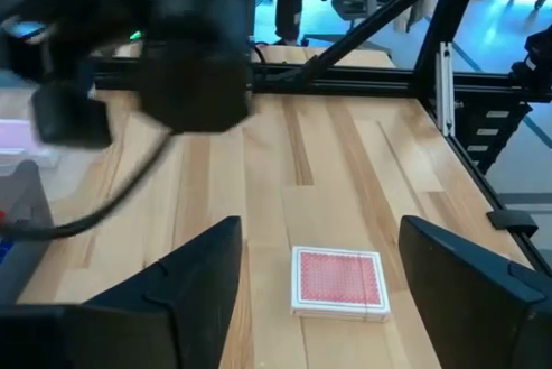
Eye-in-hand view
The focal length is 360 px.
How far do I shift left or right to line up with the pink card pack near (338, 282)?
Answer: Right 0.032 m.
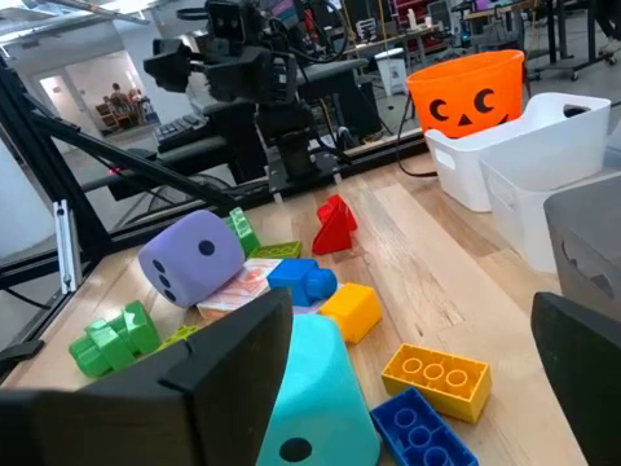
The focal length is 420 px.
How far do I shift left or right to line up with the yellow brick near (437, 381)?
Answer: Right 0.029 m.
